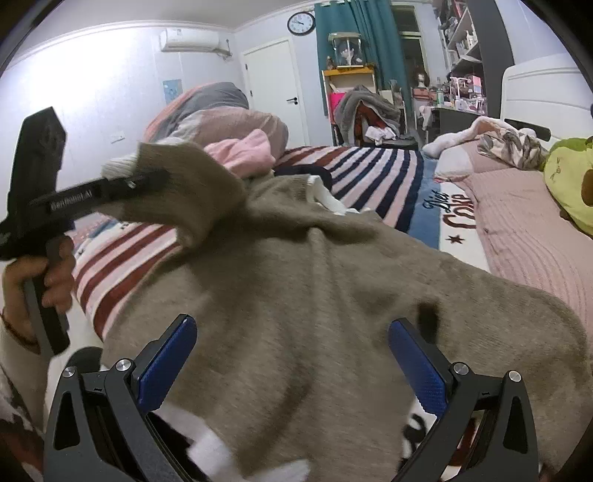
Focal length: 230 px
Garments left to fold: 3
1. Assess if the folded quilt at pixel 208,111 is at a larger distance from the camera than the small brown sweater at pixel 315,297. Reply YES or NO.
YES
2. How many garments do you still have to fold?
3 garments
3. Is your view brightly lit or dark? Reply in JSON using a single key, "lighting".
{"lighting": "bright"}
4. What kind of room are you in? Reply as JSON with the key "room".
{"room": "bedroom"}
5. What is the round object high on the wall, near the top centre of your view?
A clock
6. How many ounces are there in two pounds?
There are 32 ounces in two pounds.
